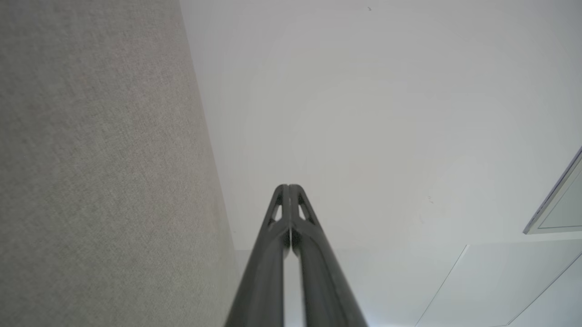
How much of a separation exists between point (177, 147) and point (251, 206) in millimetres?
504

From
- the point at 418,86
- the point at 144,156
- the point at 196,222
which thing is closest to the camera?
the point at 144,156

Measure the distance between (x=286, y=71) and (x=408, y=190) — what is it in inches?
19.00

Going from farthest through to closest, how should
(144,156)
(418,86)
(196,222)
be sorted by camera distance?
(418,86)
(196,222)
(144,156)

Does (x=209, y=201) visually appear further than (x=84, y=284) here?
Yes

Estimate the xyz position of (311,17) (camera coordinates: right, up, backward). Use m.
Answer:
(0.048, 0.283, -0.465)

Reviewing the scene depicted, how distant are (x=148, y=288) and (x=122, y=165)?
126 millimetres

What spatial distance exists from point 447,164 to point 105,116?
27.98 inches

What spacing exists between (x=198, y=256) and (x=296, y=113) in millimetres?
383

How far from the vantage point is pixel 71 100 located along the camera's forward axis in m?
0.149

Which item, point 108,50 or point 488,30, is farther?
point 488,30

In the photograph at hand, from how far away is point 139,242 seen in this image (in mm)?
208

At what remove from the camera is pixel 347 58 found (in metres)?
0.495

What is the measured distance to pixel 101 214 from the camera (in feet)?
0.553

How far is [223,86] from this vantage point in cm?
54.9

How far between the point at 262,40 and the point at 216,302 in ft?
1.748

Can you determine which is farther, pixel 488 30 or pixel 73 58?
pixel 488 30

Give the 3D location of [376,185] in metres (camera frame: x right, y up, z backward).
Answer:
(0.258, -0.093, -0.656)

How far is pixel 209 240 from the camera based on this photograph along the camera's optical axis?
0.373m

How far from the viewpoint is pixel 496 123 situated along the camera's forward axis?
525 millimetres

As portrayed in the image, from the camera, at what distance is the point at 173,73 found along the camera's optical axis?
0.285m

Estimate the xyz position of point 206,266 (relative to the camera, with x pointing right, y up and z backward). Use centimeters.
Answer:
(-13.0, -18.1, -35.8)

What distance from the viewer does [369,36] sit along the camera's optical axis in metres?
0.466
